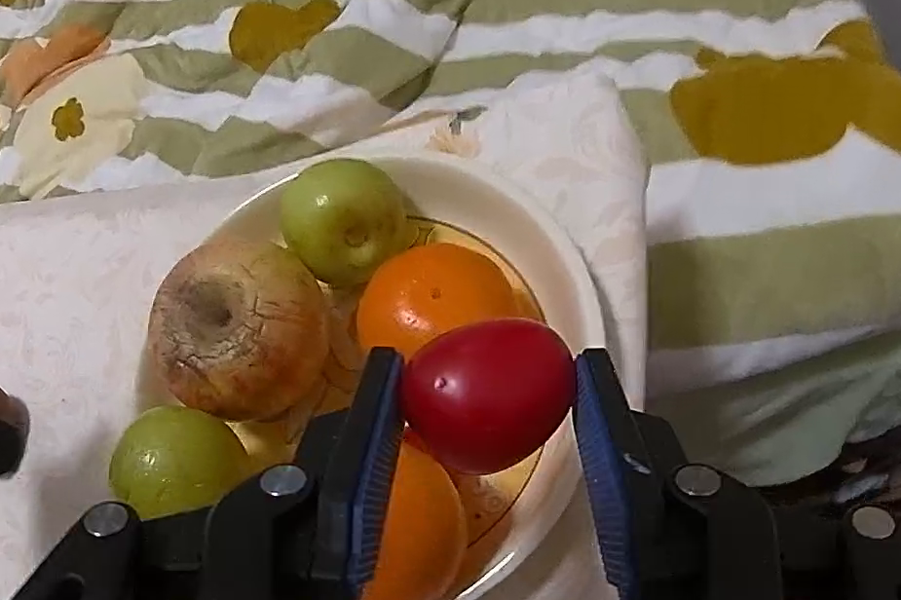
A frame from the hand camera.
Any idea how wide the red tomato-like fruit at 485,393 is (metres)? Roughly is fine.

Maybe 0.03 metres.

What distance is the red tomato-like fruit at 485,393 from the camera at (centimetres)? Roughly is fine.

The depth is 11 centimetres.

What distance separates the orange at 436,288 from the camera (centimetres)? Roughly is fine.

I'd say 20 centimetres.

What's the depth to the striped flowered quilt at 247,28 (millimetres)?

683 millimetres or so.

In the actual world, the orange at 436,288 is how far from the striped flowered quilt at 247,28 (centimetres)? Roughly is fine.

62 centimetres

